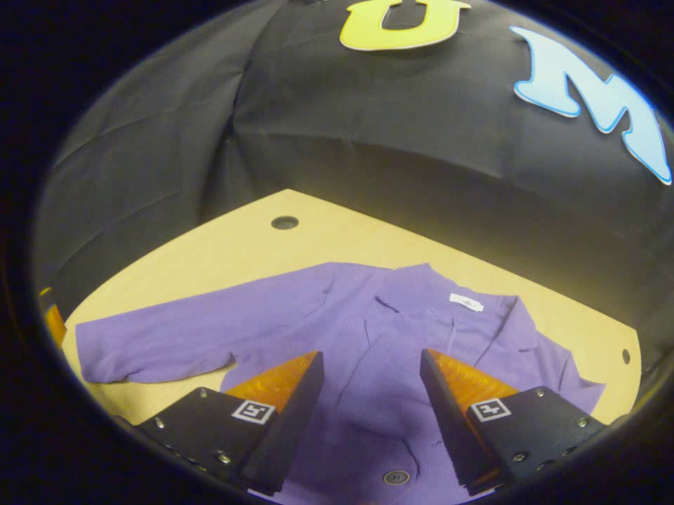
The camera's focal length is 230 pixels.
How far off is point (x=359, y=379) from whoever took this picture? Tell me briefly. About 17.7 centimetres.
Can you tell me which is farther away, point (x=301, y=111) or point (x=504, y=189)? Answer in a sentence. Point (x=301, y=111) is the more distant one.
How much more remote from the camera is point (x=407, y=180) than point (x=500, y=199)? Answer in a sentence. Point (x=407, y=180) is farther by 9.1 centimetres.
is point (x=473, y=245) closer than 70 centimetres to the camera
Reply YES or NO. YES.
Estimate depth: point (x=228, y=183). Tell me briefly. Maybe 72.7 centimetres.
Taking depth into account, what's the distance between point (x=228, y=183) and point (x=407, y=180)? Tell me briefly. Best guess: 64.8 centimetres.
